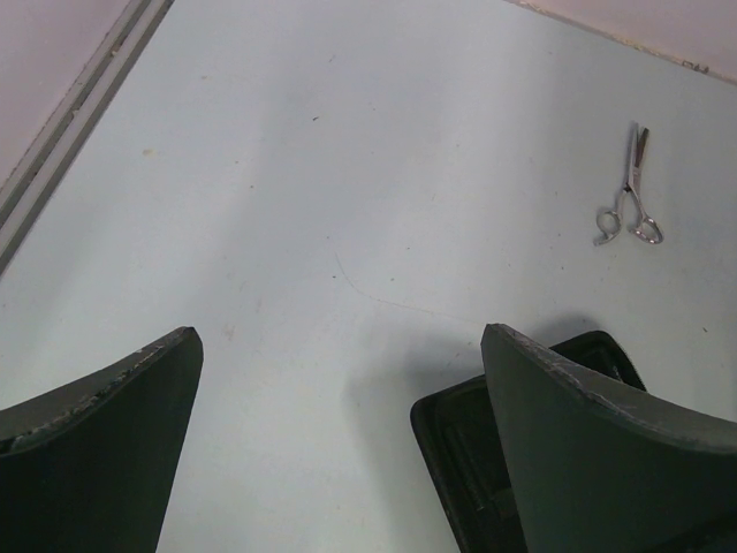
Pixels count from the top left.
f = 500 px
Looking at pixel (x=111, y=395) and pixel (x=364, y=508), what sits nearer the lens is pixel (x=111, y=395).
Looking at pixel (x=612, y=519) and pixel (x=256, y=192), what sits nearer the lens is pixel (x=612, y=519).
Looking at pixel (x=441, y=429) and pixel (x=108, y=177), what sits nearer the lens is pixel (x=441, y=429).
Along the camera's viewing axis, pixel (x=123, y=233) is 38.0 cm out.
